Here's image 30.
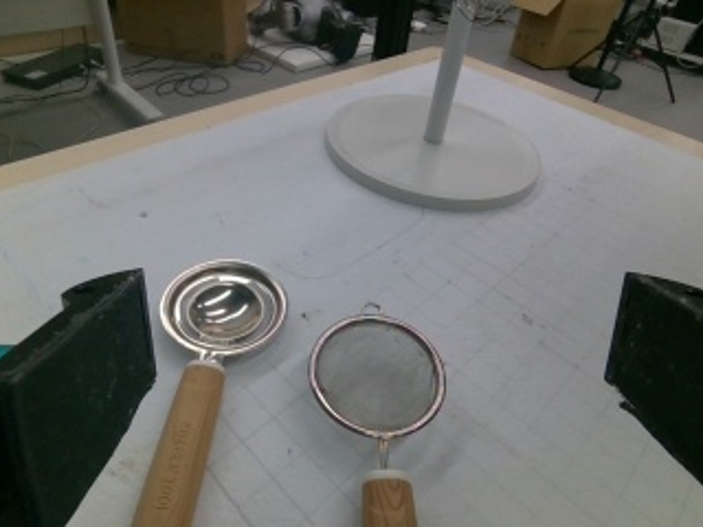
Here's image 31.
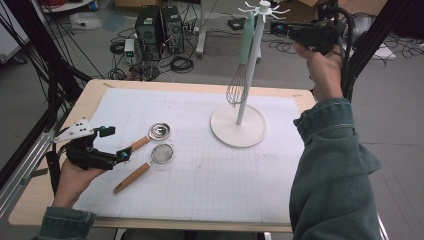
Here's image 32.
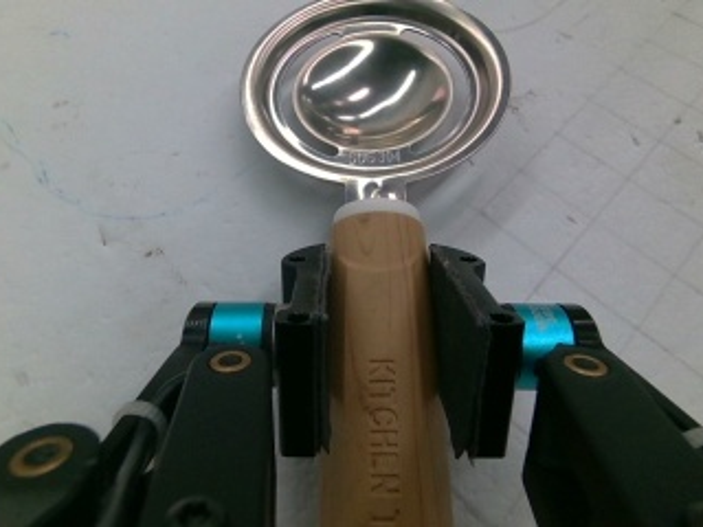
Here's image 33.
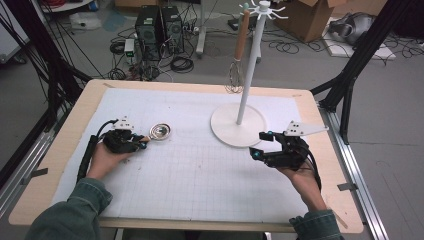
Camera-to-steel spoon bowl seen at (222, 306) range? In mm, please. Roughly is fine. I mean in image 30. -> 278
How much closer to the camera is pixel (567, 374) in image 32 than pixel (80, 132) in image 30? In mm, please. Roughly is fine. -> 1512
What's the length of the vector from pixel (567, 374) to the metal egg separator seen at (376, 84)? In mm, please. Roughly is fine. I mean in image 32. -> 89
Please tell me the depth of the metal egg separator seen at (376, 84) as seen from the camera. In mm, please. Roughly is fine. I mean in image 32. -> 125
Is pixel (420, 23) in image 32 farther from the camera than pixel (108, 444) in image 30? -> yes
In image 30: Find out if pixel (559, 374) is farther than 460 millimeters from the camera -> no
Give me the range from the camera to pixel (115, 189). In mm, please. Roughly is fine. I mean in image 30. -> 370
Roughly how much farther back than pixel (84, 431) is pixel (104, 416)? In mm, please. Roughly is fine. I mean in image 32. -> 47
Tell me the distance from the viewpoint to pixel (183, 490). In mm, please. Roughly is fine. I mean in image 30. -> 194
